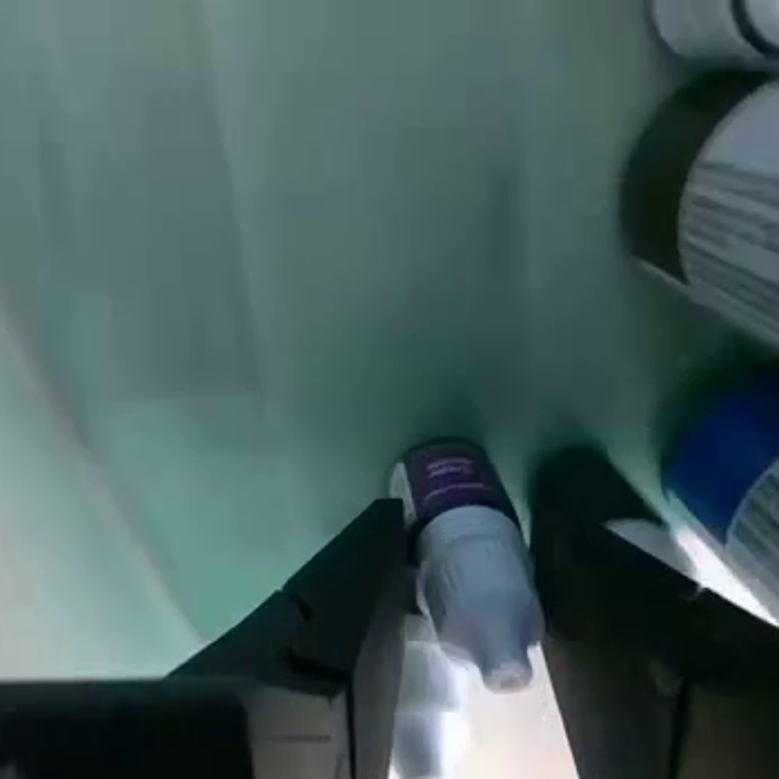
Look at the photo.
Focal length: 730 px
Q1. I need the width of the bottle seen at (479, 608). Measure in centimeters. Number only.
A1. 1.5

